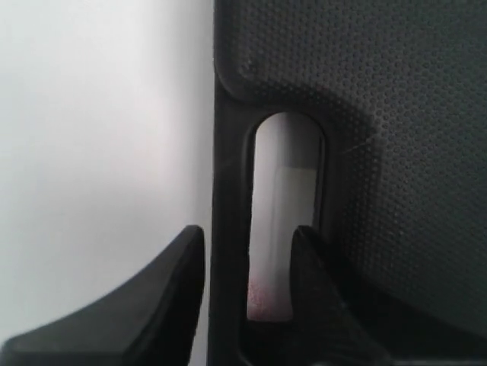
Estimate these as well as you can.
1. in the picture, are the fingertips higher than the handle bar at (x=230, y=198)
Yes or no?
No
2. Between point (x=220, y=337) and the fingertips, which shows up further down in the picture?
Point (x=220, y=337)
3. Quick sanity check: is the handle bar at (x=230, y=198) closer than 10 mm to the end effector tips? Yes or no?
No
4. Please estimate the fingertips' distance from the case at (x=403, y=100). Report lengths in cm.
7 cm
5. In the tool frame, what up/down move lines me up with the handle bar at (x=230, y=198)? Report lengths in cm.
Up 2 cm
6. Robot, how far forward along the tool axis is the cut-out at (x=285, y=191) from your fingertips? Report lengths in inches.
2 in
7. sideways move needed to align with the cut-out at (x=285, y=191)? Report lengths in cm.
Right 2 cm
